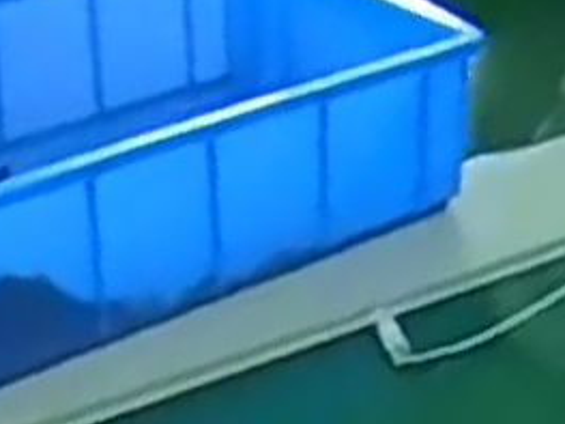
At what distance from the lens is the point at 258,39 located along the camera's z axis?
35.08 inches

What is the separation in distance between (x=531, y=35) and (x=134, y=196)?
432 millimetres

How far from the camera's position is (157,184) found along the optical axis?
26.26 inches

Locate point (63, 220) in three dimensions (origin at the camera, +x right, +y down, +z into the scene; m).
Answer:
(-0.083, 0.003, 0.645)

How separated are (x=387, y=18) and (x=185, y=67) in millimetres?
159

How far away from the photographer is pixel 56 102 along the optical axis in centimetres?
85.6

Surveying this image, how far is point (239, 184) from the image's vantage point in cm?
69.4

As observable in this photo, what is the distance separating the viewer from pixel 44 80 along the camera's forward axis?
847mm

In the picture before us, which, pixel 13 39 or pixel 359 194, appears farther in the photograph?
pixel 13 39

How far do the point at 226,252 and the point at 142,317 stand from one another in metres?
0.046

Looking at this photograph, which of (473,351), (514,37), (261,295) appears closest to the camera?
(473,351)

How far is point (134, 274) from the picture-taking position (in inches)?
26.66

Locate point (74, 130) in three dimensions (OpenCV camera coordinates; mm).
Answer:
(-103, -40, 834)

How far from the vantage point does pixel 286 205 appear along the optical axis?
71.8 centimetres

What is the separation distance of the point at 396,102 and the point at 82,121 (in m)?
0.188

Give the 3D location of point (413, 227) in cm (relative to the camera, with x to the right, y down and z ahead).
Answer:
(6.1, 0.7, 78.1)

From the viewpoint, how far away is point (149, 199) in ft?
2.191

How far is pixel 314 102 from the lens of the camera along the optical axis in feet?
2.276

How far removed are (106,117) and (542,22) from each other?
0.995 feet

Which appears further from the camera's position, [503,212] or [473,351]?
[503,212]

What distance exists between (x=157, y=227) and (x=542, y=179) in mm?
203

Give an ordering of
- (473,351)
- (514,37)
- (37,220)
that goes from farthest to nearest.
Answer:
1. (514,37)
2. (473,351)
3. (37,220)
